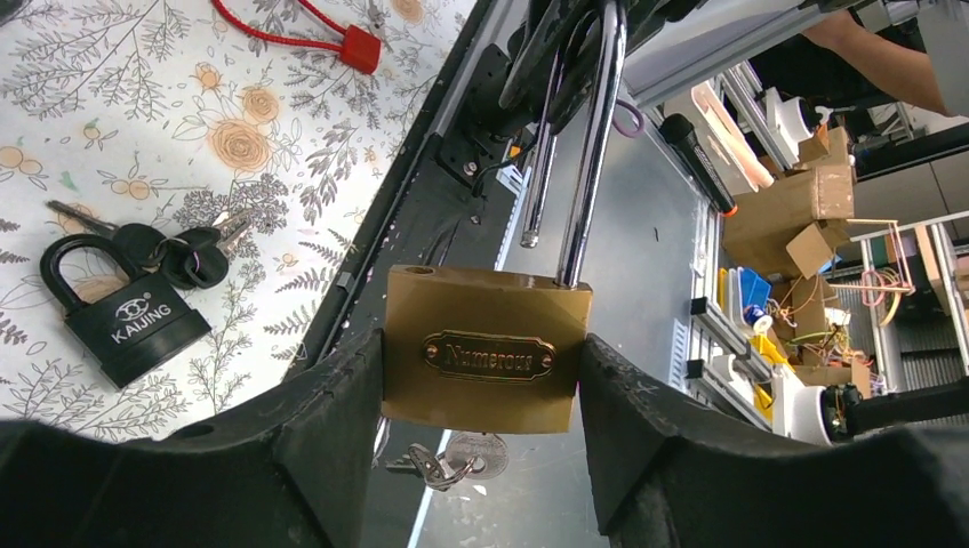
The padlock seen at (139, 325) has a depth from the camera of 27.6 centimeters.
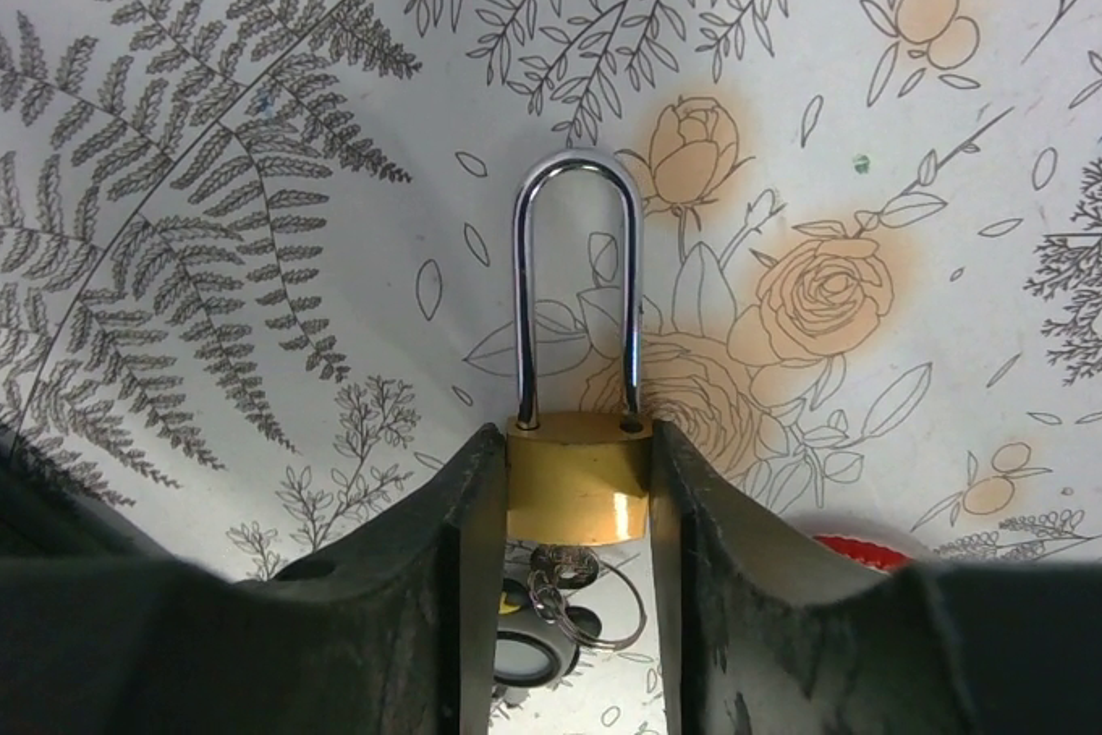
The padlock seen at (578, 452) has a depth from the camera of 13.8 centimeters.
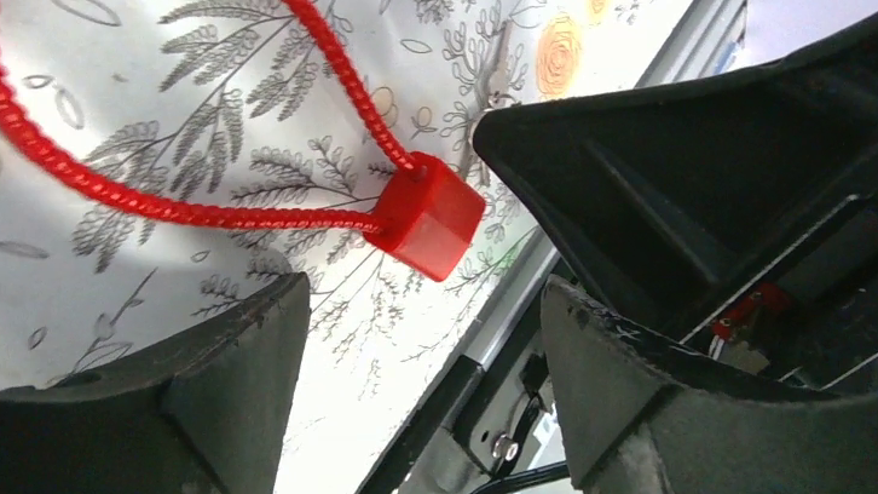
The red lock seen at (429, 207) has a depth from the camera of 15.9 centimeters.
